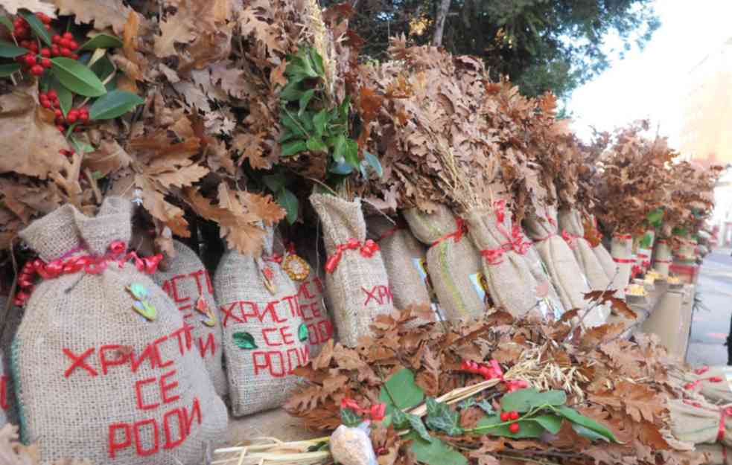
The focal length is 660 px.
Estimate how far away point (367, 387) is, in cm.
85.5
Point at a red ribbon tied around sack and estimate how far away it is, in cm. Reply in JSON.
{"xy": [81, 265], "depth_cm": 71.3}
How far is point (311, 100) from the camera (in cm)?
98.9
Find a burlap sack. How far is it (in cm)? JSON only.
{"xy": [260, 329], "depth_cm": 90.5}
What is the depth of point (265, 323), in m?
0.911
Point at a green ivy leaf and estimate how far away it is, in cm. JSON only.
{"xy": [532, 399], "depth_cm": 82.7}
